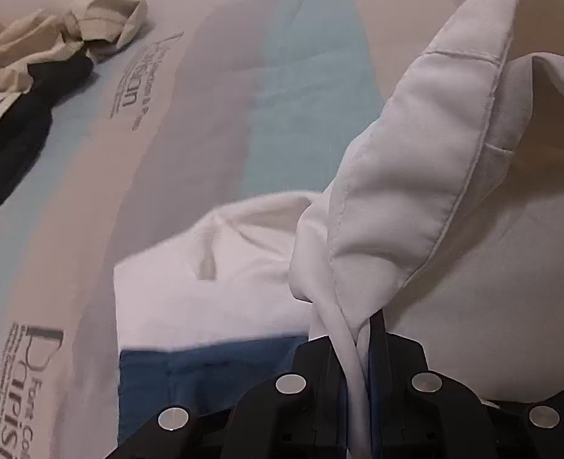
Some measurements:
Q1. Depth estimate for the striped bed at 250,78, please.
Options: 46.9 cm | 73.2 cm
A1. 46.9 cm

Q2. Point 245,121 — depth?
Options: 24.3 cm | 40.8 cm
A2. 40.8 cm

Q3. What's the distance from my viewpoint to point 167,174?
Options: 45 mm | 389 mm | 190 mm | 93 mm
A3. 389 mm

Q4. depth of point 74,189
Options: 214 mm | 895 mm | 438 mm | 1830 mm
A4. 438 mm

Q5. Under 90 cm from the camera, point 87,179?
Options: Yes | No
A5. Yes

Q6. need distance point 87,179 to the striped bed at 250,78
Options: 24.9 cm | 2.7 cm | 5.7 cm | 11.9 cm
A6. 24.9 cm

